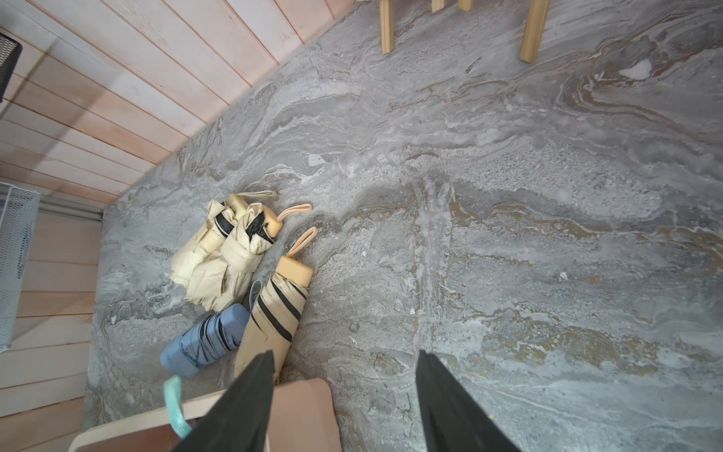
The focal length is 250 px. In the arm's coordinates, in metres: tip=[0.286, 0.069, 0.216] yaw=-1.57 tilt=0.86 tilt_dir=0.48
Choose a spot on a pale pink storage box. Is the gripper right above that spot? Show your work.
Pale pink storage box: at (305, 411)
Where the gripper would land: (439, 324)
Gap right in the image ≈ -0.125 m
Gap up in the image ≈ -0.078 m
Image right, in the arm's axes = (cos(yaw), sin(yaw)) = (cos(-1.57), sin(-1.57)) = (0.001, -1.000)
Image up, in the arm's axes = (-sin(yaw), cos(yaw)) = (1.000, 0.001)
Move = gap right × image right + gap up × image up = -0.125 × (0.001, -1.000) + (-0.078) × (1.000, 0.001) = (-0.078, 0.125) m
Goal = tip + move = (0.286, 0.069) + (-0.078, 0.125) = (0.208, 0.194) m
Distance to move = √((-0.078)² + 0.125²) = 0.147 m
Lined up (within 0.02 m)? 0.147 ≥ 0.02, so no
